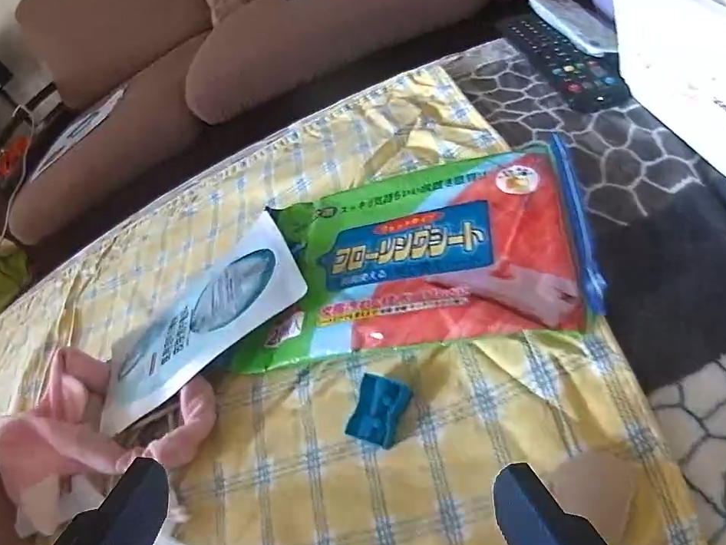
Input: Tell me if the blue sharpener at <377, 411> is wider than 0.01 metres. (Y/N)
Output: Y
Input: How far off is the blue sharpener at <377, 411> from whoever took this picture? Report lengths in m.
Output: 0.219 metres
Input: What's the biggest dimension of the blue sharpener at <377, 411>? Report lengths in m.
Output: 0.033 metres
